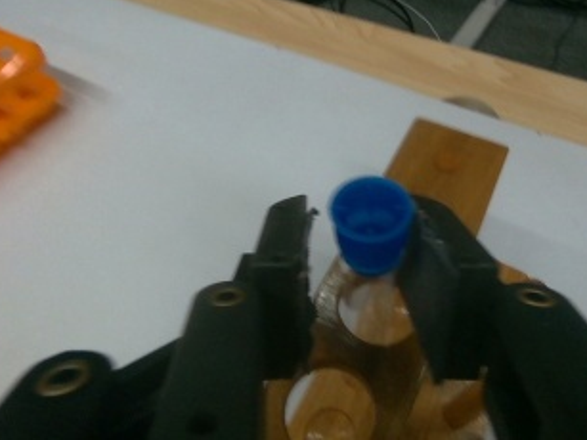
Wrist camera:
Question: how wide would u say the blue cap is
(Unit: m)
Answer: 0.014

